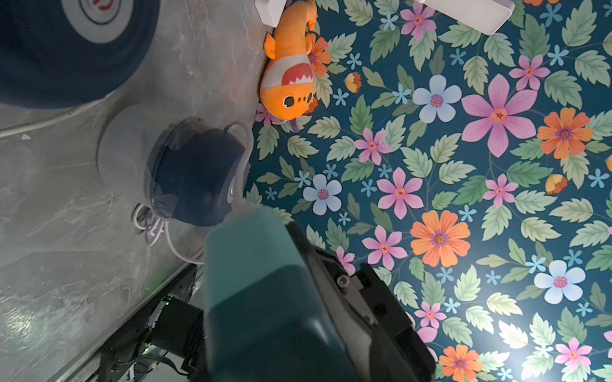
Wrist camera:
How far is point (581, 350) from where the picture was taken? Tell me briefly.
About 0.710 meters from the camera.
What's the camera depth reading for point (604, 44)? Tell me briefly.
Maybe 0.550 meters.
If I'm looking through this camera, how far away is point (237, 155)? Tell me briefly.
Close to 0.285 meters.
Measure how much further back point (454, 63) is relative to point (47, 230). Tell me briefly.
About 0.350 meters.
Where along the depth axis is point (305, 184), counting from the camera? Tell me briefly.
I'd say 0.742 meters.
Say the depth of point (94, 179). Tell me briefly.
The camera is 0.288 meters from point (94, 179).
